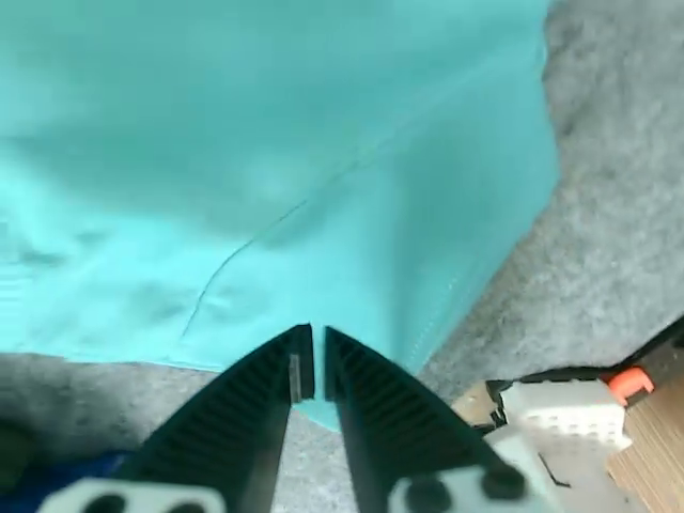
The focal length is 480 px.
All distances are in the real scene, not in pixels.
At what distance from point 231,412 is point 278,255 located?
0.226ft

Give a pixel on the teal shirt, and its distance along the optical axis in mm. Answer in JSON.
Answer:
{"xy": [268, 161], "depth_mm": 138}

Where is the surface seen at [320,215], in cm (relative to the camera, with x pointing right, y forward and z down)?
(-0.6, 15.1, -1.3)

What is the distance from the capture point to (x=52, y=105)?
120 mm

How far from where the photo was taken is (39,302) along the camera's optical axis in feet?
0.494

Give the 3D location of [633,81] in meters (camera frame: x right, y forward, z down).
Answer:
(0.087, 0.144, -0.052)

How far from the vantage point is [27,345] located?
16.2cm

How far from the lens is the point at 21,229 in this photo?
13.6 cm

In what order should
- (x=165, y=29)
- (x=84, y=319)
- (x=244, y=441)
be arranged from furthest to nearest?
(x=84, y=319) → (x=165, y=29) → (x=244, y=441)

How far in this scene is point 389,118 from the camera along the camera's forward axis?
137mm

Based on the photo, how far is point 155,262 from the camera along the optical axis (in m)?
0.149

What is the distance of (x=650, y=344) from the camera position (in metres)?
0.228

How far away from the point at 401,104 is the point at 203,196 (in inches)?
2.46

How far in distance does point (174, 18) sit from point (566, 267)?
0.517 feet

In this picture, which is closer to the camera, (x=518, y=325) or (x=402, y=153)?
(x=402, y=153)

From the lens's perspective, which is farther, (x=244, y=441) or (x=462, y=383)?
(x=462, y=383)

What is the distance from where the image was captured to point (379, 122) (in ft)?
0.452

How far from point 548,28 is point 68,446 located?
0.737 ft
